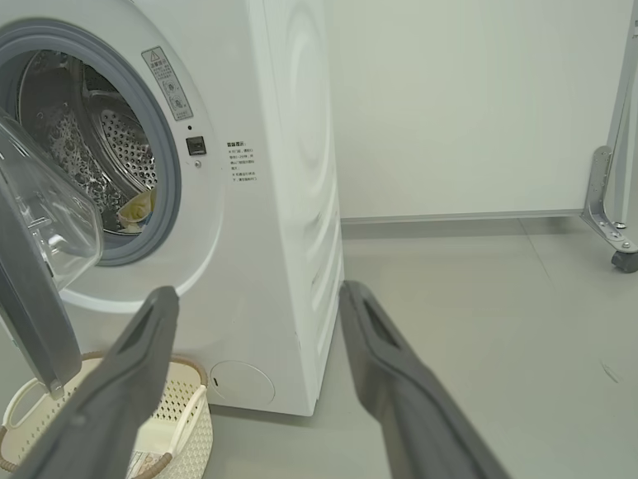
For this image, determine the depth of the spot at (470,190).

111.5 cm

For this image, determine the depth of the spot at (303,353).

58.6 cm

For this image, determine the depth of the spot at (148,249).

56.0 cm

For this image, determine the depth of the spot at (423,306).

91.8 cm

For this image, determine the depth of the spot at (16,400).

54.4 cm

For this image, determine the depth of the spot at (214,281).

54.2 cm

